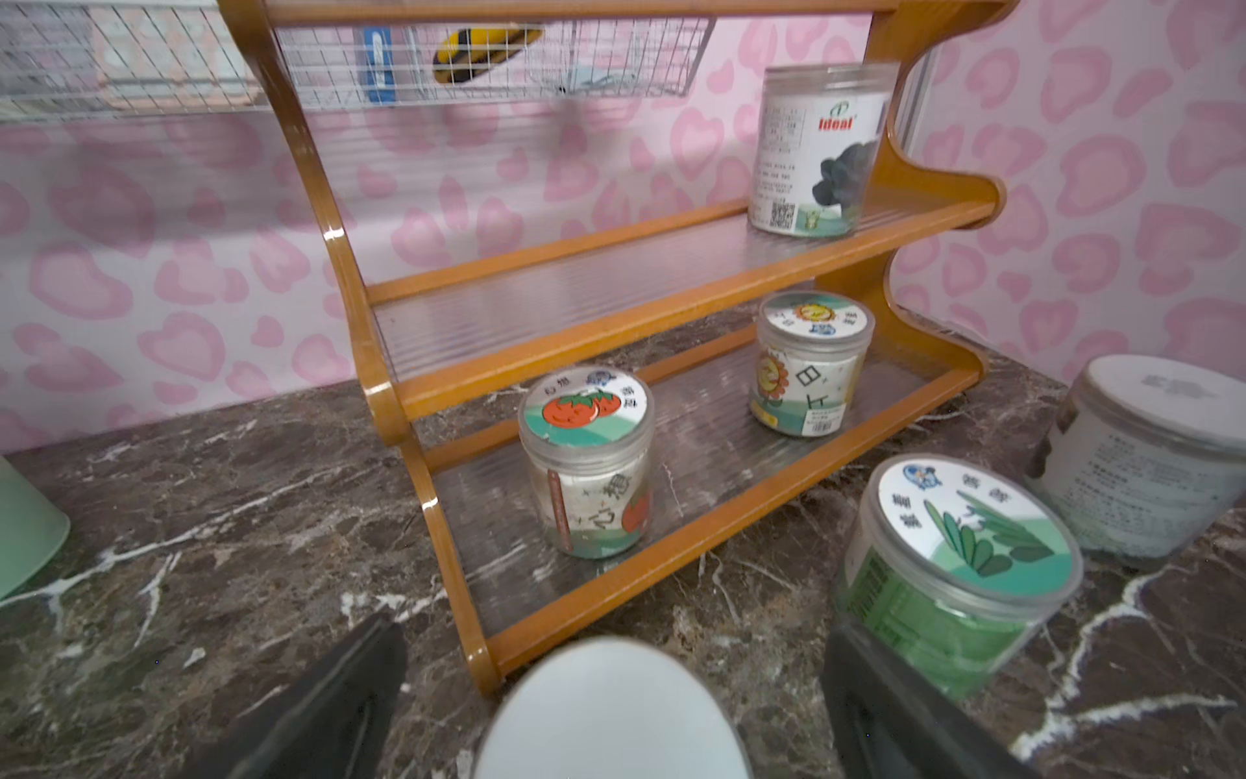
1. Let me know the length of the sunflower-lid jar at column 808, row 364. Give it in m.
approx. 0.116 metres
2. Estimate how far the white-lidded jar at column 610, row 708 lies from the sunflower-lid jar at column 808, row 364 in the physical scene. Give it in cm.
approx. 26.6 centimetres
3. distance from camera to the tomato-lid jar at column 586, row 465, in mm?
approx. 237 millimetres
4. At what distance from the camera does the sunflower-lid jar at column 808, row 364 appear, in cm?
approx. 33.0 centimetres
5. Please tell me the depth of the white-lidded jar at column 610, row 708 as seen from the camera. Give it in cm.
approx. 14.3 centimetres
